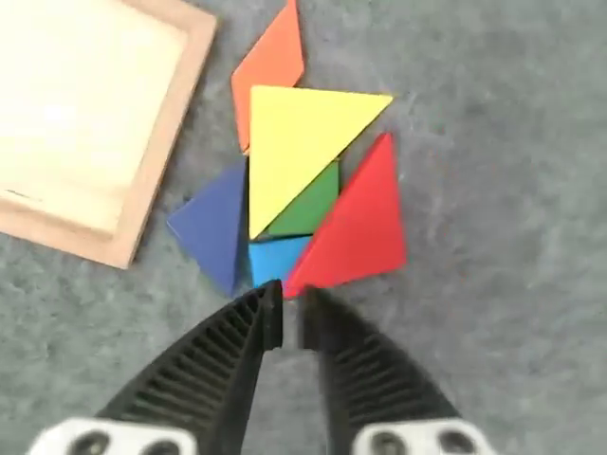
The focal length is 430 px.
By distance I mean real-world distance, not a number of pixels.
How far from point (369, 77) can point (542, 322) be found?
0.553 ft

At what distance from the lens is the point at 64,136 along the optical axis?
0.628 ft

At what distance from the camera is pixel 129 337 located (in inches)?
8.00

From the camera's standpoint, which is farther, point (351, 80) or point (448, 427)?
point (351, 80)

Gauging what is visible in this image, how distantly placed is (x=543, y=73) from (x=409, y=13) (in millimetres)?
84

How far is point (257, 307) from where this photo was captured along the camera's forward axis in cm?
11.7

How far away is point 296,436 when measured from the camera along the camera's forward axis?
0.726 feet

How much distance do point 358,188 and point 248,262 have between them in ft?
0.212

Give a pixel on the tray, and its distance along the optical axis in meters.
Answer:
[85,103], 0.192 meters

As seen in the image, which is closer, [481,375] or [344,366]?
[344,366]

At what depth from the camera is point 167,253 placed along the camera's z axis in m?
0.204

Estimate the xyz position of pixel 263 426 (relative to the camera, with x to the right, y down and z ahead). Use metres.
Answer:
(-0.018, 0.102, 0.218)

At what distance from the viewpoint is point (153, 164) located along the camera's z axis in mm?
193

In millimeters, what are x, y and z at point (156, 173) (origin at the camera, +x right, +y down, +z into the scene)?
(-64, -22, 194)

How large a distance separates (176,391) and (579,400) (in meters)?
0.263

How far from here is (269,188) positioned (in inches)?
7.91

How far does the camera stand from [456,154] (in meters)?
0.231

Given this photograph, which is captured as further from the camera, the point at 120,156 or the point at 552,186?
the point at 552,186
